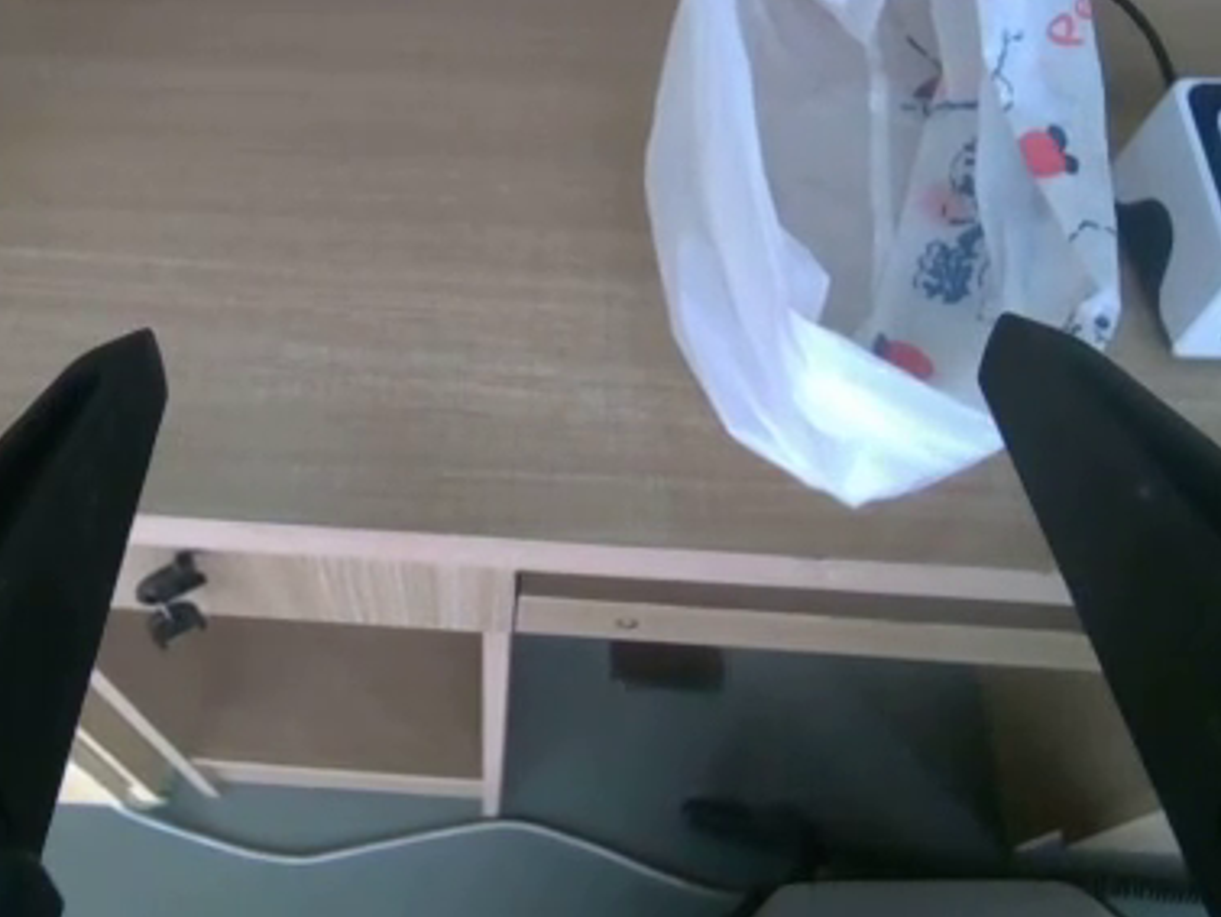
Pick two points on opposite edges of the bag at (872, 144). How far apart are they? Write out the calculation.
True size ≈ 19.6 cm
Opposite edges: (648, 166), (1102, 122)
Size in pixels = sqrt((1102 - 648)^2 + (166 - 122)^2) = 456 px
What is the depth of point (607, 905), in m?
1.02
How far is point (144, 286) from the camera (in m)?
0.49
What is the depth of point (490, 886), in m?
1.03
